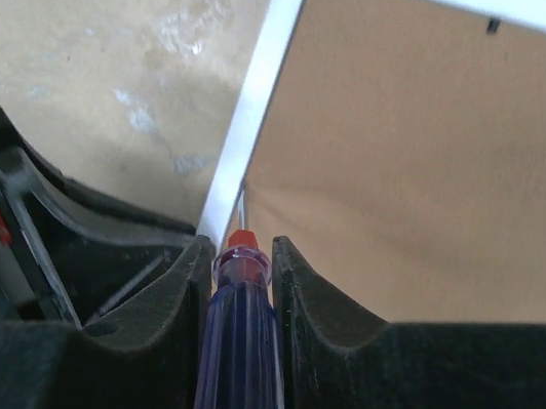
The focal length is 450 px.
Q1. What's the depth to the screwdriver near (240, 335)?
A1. I'd estimate 119 millimeters.

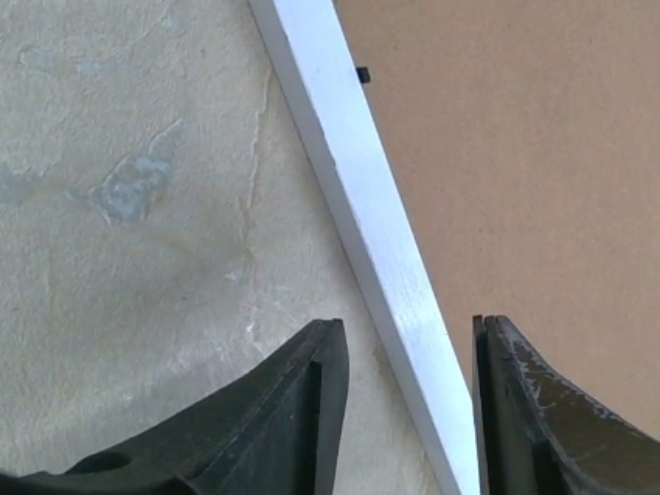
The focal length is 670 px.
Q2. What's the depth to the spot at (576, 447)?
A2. I'd estimate 76 millimeters.

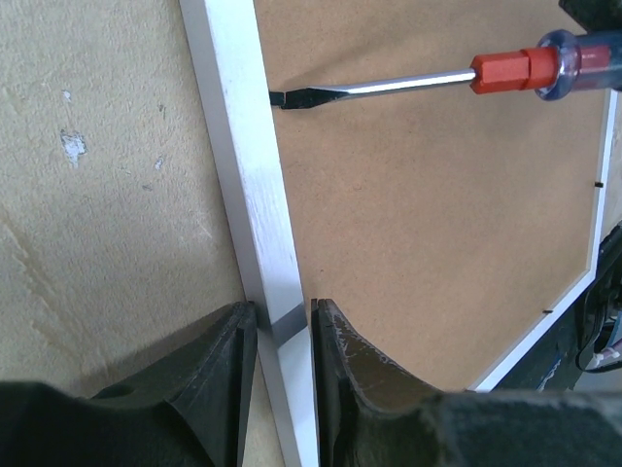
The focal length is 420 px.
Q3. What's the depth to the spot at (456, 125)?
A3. I'd estimate 202 millimeters.

